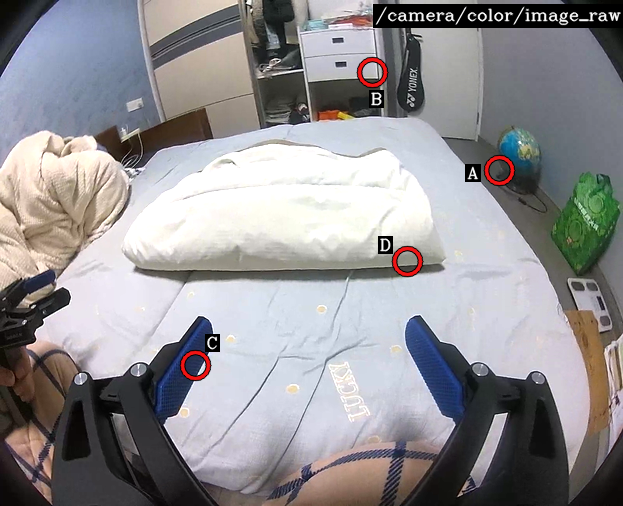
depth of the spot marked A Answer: I'd estimate 49.7 inches.
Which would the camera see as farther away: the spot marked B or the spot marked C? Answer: I'd go with the spot marked B.
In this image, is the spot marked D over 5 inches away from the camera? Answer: Yep.
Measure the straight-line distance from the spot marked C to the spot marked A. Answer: ~77.0 inches
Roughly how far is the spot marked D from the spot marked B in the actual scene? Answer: I'd say 61.6 inches.
